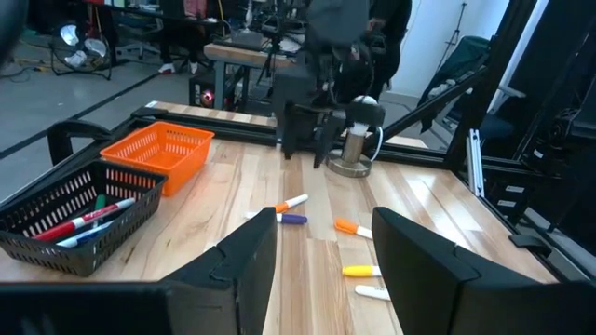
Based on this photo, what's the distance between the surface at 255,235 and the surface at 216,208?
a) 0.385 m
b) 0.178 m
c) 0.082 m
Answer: a
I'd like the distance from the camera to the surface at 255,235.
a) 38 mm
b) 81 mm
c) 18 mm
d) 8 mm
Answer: b
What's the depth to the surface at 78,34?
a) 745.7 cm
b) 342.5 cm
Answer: b
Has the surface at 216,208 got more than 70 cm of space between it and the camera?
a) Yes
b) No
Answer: b
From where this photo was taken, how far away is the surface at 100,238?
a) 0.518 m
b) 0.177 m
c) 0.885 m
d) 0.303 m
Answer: d
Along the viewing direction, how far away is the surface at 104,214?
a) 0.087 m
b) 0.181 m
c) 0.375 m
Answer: c
